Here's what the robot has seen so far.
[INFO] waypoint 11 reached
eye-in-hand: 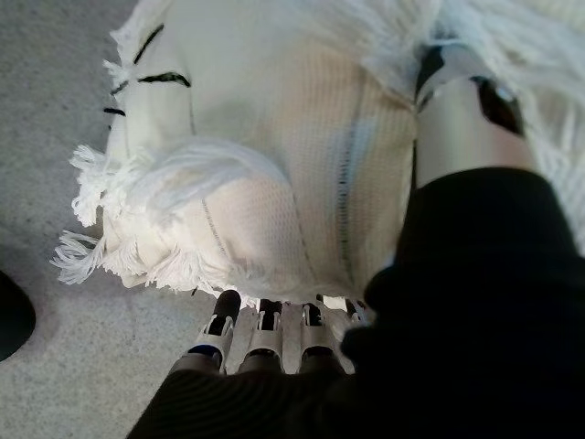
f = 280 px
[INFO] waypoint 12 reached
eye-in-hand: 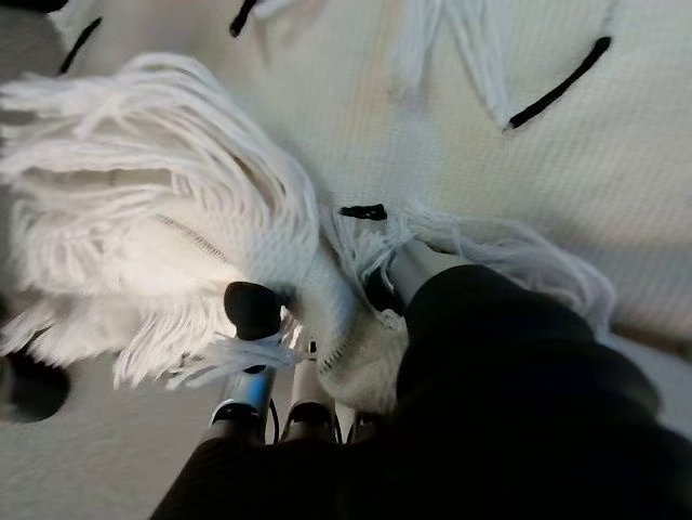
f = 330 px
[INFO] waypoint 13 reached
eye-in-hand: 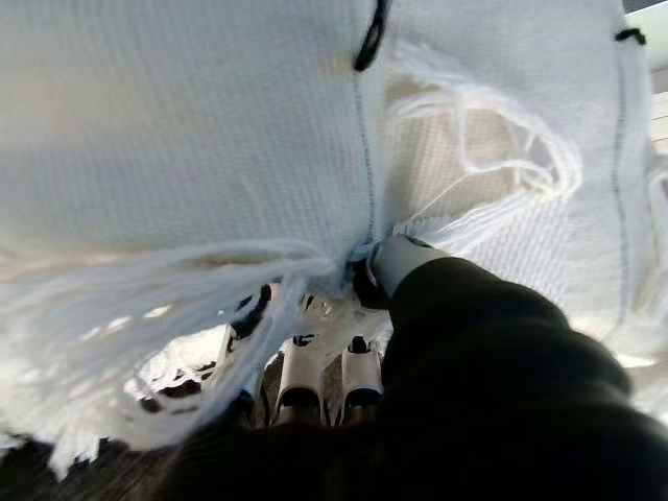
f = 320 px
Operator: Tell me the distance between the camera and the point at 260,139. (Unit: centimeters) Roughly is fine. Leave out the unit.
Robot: 9
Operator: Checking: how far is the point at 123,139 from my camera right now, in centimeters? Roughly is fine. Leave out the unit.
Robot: 9
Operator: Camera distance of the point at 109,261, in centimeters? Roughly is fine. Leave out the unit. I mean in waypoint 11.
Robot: 25
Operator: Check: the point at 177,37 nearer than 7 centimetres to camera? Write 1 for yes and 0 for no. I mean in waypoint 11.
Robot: 0
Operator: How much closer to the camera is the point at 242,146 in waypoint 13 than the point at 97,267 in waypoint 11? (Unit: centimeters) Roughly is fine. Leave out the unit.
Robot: 17
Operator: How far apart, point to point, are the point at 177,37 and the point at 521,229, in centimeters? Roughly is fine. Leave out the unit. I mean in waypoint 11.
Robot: 15
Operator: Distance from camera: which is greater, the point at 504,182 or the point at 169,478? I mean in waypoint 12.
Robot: point at 169,478
